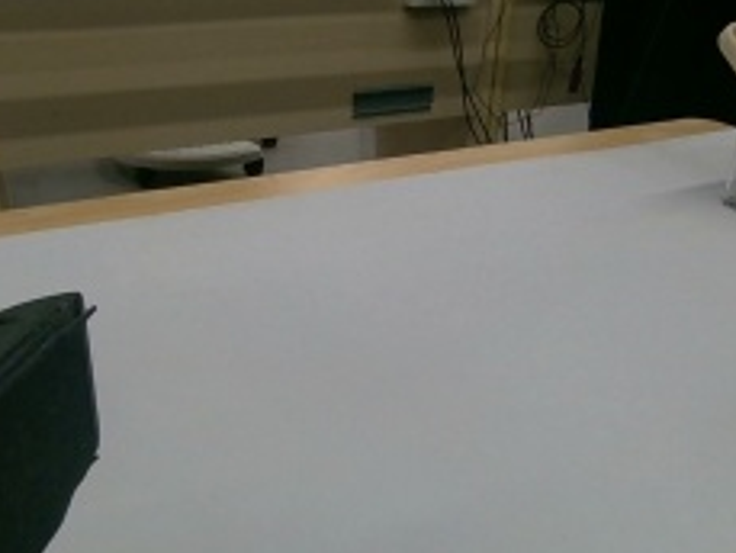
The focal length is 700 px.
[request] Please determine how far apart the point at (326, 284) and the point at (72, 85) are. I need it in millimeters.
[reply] 1171 millimeters
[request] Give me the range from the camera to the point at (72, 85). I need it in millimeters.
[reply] 1322 millimeters
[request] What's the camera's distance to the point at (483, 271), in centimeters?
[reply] 37.6 centimeters
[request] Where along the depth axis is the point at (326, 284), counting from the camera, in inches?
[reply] 14.1 inches
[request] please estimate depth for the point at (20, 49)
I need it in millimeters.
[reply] 1253 millimeters
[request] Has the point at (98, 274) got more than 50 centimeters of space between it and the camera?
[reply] no
